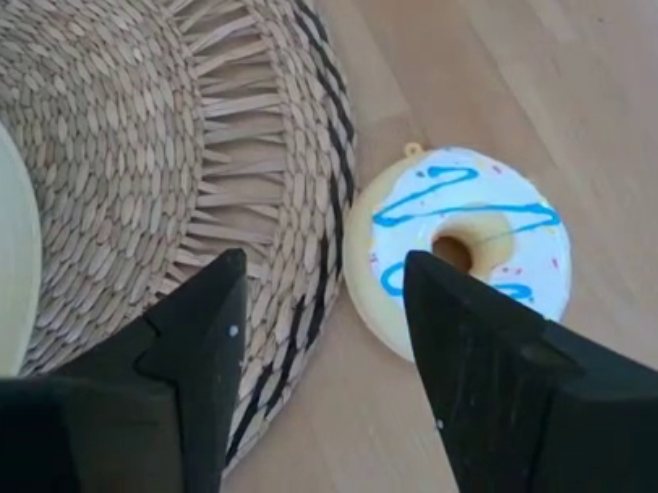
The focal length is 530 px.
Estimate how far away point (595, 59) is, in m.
0.246
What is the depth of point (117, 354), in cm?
6.3
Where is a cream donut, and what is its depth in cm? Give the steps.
Position in the image: (451, 200)
Opposite edges: (347, 271), (558, 215)
Apparent span = sqrt((558 - 347)^2 + (271 - 215)^2) = 218 px
Physical span ≈ 8.0 cm
Depth = focal length * physical span / apparent span = 530 * 8.0 / 218 = 19.4 cm
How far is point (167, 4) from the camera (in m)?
0.253
